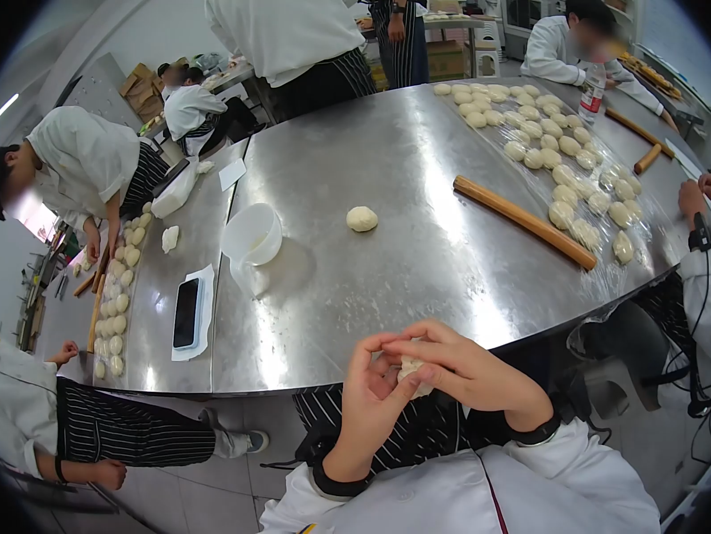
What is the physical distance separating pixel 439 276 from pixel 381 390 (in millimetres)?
200

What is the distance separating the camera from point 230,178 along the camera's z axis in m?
0.683

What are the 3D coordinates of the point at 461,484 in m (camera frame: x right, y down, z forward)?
(0.101, 0.210, 0.185)

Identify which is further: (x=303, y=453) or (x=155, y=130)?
(x=155, y=130)

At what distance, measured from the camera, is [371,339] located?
0.852ft

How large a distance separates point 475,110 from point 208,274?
0.727 meters

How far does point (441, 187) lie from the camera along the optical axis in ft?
1.584

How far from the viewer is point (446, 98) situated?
624 millimetres

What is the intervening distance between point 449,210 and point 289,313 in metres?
0.325

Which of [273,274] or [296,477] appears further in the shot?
[273,274]

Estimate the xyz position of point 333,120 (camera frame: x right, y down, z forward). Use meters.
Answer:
(-0.067, -0.429, 0.714)

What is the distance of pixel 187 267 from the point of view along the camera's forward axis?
0.564 metres

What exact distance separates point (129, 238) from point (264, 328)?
699 mm

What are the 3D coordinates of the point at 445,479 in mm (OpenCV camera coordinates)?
(91, 215, 203)

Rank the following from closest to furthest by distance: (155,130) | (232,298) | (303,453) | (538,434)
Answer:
(538,434), (303,453), (232,298), (155,130)

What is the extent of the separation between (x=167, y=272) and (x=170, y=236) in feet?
0.327

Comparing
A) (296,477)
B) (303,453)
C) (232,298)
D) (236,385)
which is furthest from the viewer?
(232,298)

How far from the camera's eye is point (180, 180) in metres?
0.678

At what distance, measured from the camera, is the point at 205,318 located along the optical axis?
1.524 feet

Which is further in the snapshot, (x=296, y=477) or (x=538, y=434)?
(x=296, y=477)

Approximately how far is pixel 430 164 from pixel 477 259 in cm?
23.6

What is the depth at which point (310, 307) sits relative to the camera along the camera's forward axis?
1.402 ft

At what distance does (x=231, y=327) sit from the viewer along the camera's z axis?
44.8cm
